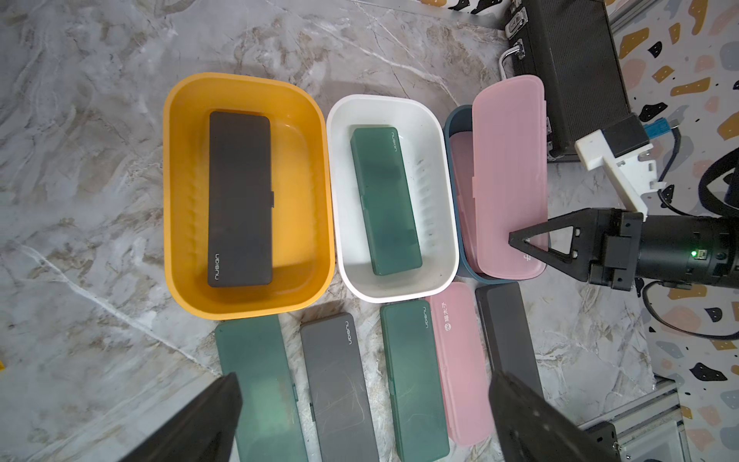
**What two moves in the plane perpendicular to the gripper's axis would put the TCP in line with the yellow box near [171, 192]?**
19.2 centimeters to the left / 1.1 centimeters up.

**Distance and direction, both horizontal and vertical, from the gripper's aim to the pink pencil case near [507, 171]?**
16.6 centimeters to the right / 1.7 centimeters up.

**How much further along its pointing direction must the tool tip go to reach the level of the pink pencil case?**
About 24.2 centimeters.

**how far forward must the claw go to be level with the yellow box**
About 18.7 centimeters.

